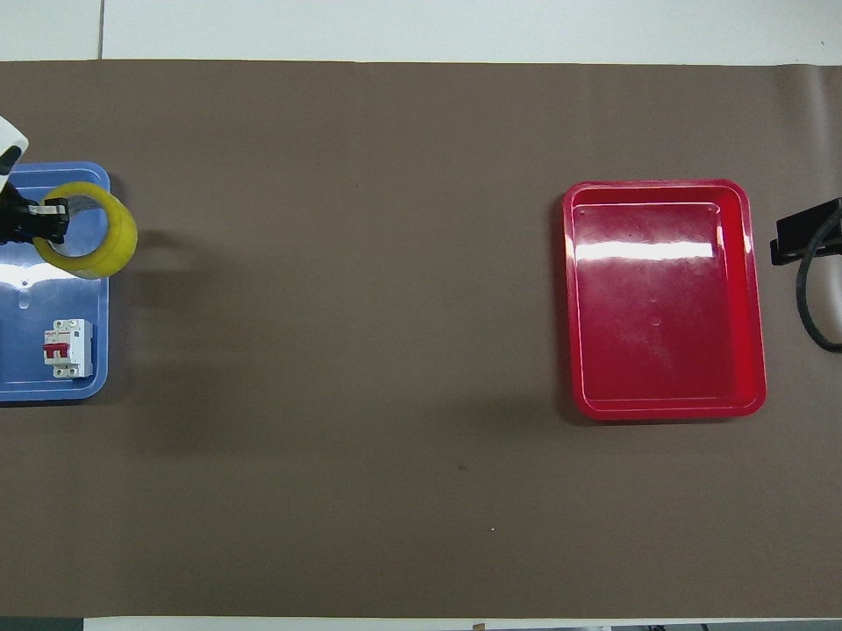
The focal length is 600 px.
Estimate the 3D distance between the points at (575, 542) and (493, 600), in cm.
13.8
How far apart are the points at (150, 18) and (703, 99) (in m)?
0.837
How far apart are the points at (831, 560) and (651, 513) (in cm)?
25.1
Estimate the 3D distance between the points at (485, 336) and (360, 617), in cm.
42.0
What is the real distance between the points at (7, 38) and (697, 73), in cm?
104.0
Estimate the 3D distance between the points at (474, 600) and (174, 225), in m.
0.673
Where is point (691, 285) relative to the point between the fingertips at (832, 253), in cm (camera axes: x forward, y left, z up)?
35.5, -8.5, -0.8
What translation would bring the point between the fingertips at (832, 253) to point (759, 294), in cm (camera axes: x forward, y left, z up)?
33.0, -16.5, -2.2
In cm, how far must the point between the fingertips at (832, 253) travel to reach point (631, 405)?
37.1
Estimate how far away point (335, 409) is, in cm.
84.2
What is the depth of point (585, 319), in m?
0.840
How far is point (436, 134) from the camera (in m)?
0.886
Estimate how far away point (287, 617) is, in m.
0.815
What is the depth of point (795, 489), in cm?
82.9
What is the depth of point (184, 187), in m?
0.880
